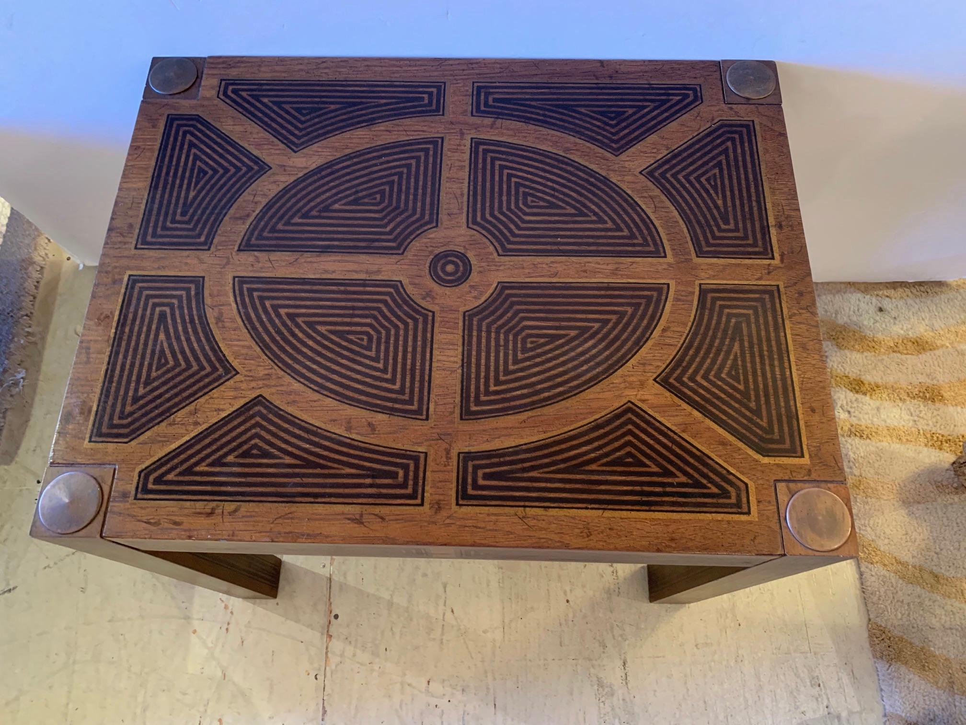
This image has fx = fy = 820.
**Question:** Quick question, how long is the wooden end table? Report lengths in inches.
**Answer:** 22.7 inches

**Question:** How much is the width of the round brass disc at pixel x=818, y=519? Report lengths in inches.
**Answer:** 2.0 inches

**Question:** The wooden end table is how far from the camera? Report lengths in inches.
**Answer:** 25.7 inches

